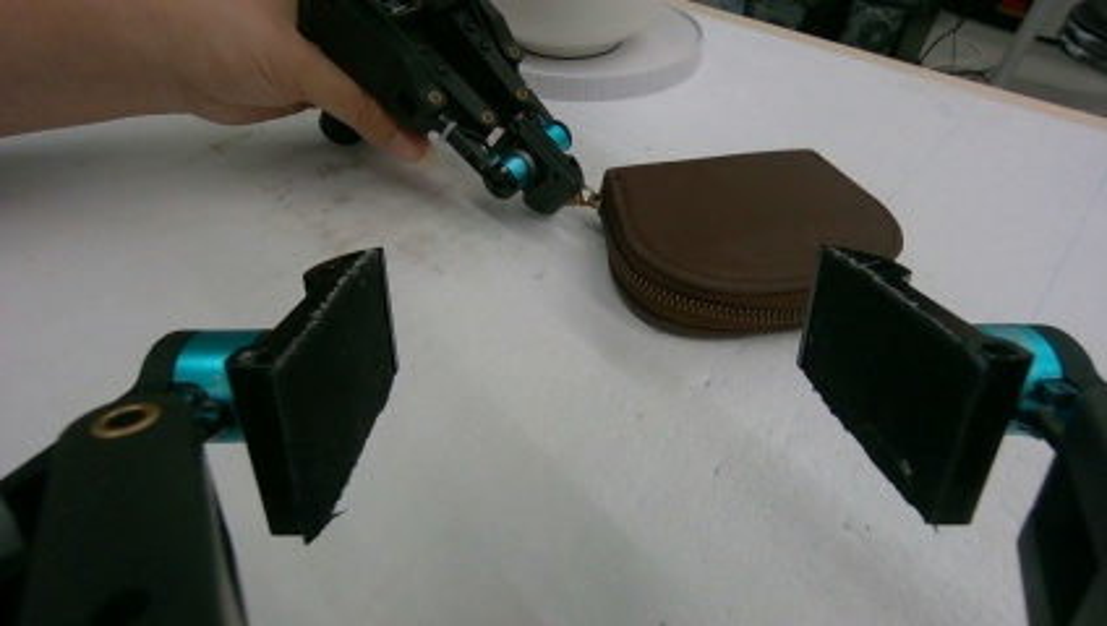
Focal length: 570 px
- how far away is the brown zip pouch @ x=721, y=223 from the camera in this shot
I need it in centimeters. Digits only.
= 21.0
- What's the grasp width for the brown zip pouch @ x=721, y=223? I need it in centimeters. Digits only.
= 10.6
